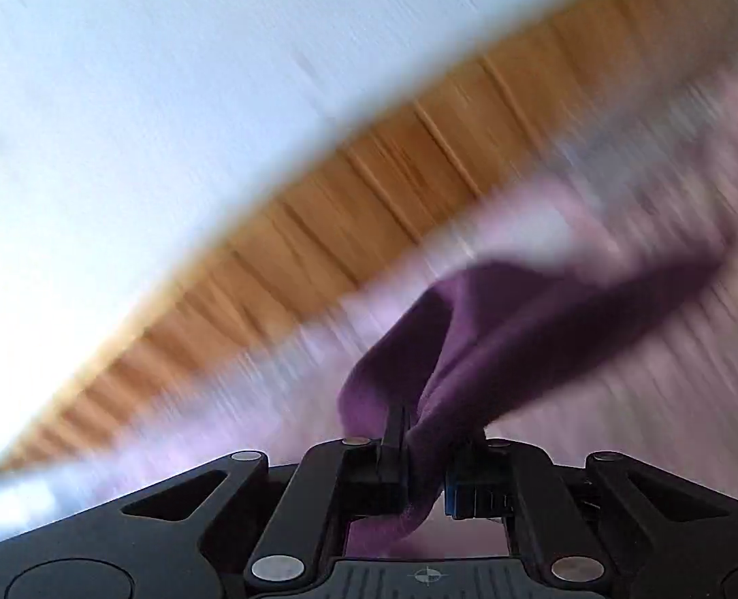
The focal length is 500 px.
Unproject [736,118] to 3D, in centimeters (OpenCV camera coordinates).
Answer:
(41.1, -21.1, 44.0)

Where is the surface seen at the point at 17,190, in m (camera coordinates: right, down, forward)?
(-0.452, -0.137, 0.523)

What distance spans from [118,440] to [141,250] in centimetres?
30.5

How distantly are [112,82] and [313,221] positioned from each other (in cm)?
28.7

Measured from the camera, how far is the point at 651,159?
1.567ft

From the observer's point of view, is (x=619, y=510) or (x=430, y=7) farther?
(x=430, y=7)

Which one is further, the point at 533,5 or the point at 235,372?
the point at 235,372

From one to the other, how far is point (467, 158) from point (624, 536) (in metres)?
0.530

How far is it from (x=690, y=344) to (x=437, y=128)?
1.117 feet

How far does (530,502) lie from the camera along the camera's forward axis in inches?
2.80

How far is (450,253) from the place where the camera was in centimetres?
55.9

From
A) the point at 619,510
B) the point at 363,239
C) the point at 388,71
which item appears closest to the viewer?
the point at 619,510

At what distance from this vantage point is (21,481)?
69.7 centimetres

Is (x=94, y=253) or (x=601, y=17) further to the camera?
(x=94, y=253)

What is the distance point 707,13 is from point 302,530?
641 mm

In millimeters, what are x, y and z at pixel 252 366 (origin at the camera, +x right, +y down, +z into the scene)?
(-161, 91, 687)

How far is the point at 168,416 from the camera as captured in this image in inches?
27.40

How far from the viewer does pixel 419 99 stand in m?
0.510

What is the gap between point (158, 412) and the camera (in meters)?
0.690

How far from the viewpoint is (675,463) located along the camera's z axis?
0.303 m

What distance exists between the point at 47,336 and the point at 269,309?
0.362 meters

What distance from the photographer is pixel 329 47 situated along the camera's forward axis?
1.560 feet

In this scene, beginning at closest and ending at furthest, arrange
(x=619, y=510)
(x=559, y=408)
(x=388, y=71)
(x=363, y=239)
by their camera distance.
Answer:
(x=619, y=510), (x=559, y=408), (x=388, y=71), (x=363, y=239)
